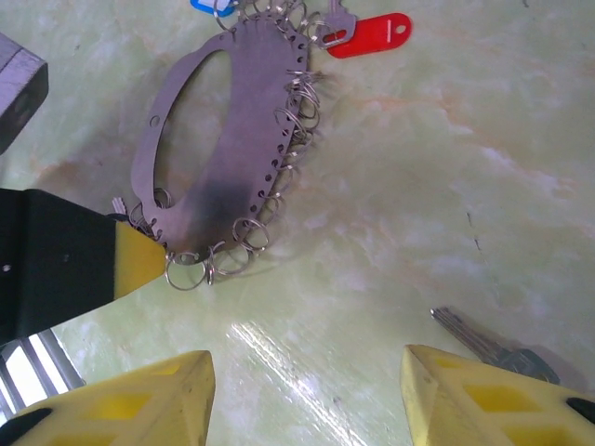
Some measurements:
Input: From the surface at (309, 318), how far is the loose key at pixel (484, 347)?
Output: 3.2 in
Input: Camera-to-surface at (101, 112) range?
Output: 11.5 in
Input: What's the range from the camera to the loose key at pixel (484, 347)?
Output: 6.1 in
Input: How far away does the surface at (314, 257) sit from the point where this was shot?
Output: 7.6 in
Input: Check whether the surface at (259, 360) lies at a greater depth than the surface at (289, 56).
Output: nope
Input: How far does the surface at (548, 267) lie from the point of view of this shot?
Output: 6.0 in
Input: ok so the surface at (309, 318) and the surface at (79, 233), which one is further away from the camera in this shot
Output: the surface at (309, 318)
